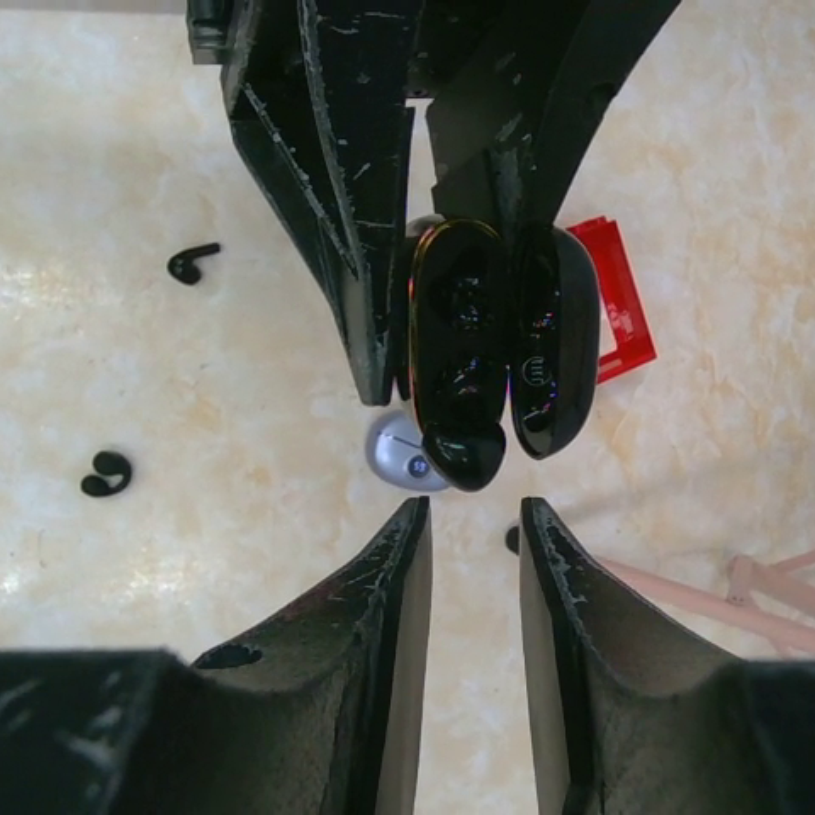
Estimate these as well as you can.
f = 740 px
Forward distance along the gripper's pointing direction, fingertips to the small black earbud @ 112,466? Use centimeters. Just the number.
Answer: 15.8
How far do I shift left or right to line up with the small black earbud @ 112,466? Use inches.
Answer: 8.2 to the left
